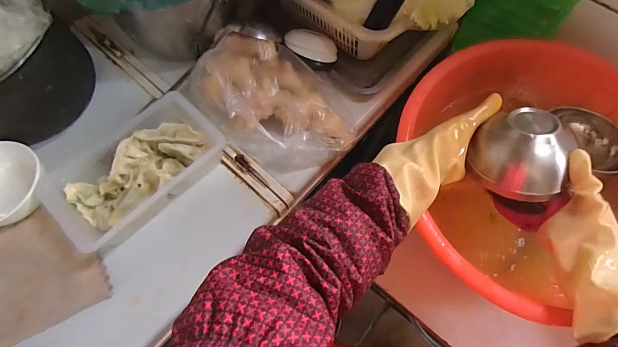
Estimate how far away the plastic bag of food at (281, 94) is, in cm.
52.9
